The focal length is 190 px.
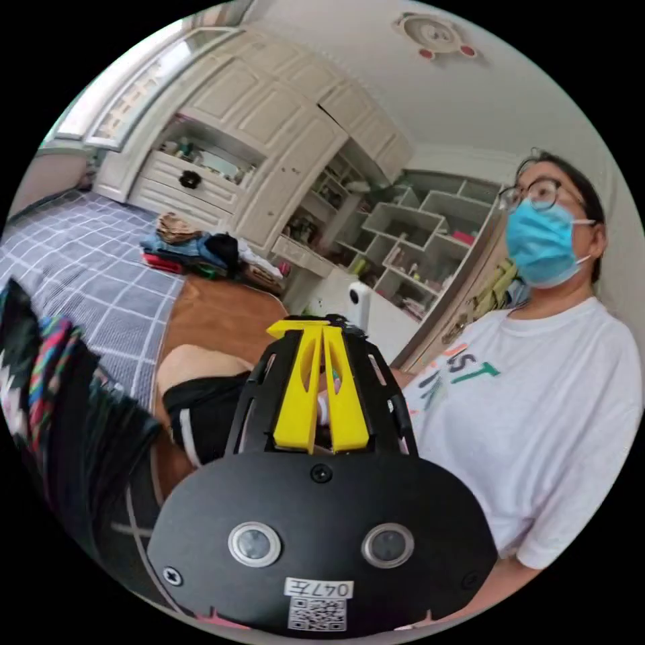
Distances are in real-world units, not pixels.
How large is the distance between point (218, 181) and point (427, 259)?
3193 millimetres

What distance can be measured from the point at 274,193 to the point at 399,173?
250.7 cm

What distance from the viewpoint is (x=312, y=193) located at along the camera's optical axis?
3.079m

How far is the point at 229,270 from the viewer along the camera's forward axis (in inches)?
65.03

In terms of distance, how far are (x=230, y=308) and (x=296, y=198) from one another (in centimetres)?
218.7

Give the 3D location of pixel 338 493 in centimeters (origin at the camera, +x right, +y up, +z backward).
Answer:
(0.4, -4.7, -4.2)

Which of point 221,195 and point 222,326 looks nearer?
point 222,326

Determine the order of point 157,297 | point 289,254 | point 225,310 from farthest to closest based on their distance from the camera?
point 289,254
point 225,310
point 157,297

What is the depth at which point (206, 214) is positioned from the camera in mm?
1992

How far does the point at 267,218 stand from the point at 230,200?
0.609 meters

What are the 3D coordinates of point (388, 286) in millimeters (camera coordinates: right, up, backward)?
(1038, 686, -2956)

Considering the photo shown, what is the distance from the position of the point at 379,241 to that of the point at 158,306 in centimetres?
339.6

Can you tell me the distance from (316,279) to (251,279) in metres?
2.197

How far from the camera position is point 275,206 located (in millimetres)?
2412

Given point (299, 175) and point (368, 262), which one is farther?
point (368, 262)

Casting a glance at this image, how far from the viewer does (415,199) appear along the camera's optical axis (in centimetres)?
278.1

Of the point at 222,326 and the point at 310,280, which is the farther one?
the point at 310,280

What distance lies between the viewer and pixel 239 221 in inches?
90.62

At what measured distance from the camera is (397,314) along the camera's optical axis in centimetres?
259.2

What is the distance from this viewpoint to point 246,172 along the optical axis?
201.2cm

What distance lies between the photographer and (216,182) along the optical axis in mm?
1797

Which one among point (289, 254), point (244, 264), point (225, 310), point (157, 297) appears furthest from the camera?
point (289, 254)

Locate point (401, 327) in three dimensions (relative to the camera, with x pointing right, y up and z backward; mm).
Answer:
(1075, 14, -2523)
